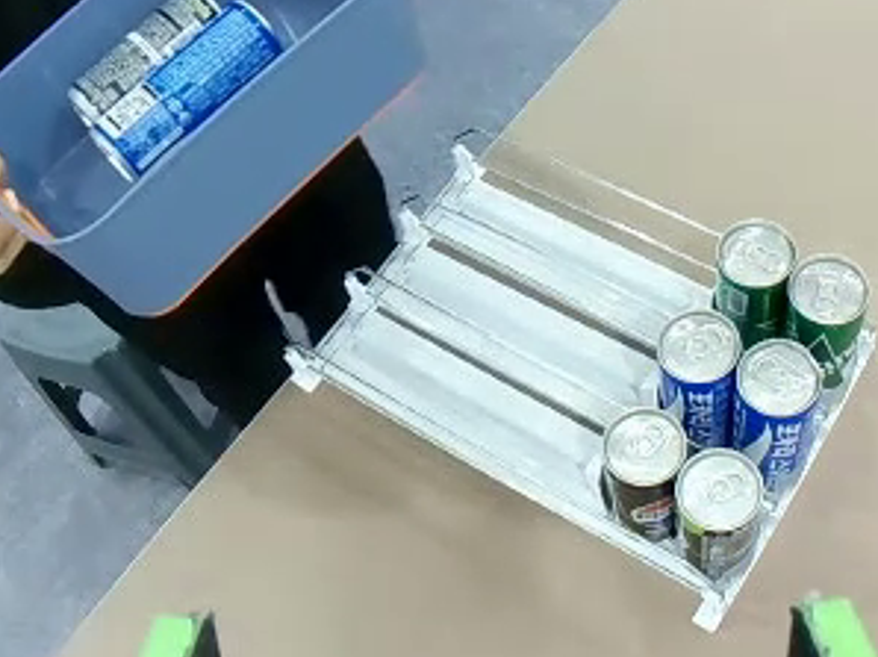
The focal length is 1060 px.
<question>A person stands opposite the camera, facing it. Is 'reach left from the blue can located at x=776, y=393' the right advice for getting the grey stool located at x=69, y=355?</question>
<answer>No</answer>
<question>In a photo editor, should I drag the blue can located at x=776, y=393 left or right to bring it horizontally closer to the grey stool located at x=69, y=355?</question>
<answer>Left</answer>
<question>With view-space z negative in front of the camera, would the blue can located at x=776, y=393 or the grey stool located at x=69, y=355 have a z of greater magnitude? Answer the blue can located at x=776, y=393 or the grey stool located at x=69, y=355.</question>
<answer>The grey stool</answer>
